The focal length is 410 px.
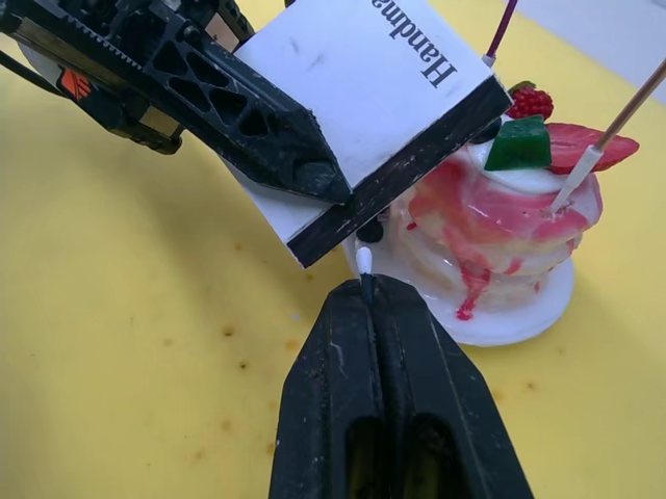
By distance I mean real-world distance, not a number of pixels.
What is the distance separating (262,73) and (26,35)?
0.218ft

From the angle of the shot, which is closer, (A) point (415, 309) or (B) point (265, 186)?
(A) point (415, 309)

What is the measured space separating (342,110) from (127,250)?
134 millimetres

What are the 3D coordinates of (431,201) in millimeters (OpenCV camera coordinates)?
(40, -19, 169)

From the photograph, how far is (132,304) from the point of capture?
0.183 meters

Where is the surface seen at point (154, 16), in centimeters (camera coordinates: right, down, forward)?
(-5.4, -6.9, 12.0)

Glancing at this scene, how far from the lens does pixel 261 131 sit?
126 millimetres

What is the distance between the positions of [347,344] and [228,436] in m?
0.112

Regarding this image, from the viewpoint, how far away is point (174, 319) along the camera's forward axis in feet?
0.592

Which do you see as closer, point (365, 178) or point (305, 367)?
point (305, 367)

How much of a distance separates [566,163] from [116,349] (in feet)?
0.640

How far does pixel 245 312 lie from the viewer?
0.609ft

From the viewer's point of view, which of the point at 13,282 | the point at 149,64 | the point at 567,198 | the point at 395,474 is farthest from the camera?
the point at 13,282

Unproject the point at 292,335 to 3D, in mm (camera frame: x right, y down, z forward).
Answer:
(-19, 39, 182)

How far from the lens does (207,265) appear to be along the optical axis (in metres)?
0.198

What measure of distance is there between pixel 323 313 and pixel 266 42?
4.07 inches

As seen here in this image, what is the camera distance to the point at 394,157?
12.9 centimetres

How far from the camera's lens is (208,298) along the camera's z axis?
188 millimetres

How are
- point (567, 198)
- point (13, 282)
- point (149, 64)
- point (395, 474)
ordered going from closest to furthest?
point (395, 474) → point (149, 64) → point (567, 198) → point (13, 282)

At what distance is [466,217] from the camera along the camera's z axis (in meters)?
0.159

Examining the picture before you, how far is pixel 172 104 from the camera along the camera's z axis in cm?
12.4

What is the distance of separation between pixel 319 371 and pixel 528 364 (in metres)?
0.160

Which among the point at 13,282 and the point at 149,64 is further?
the point at 13,282
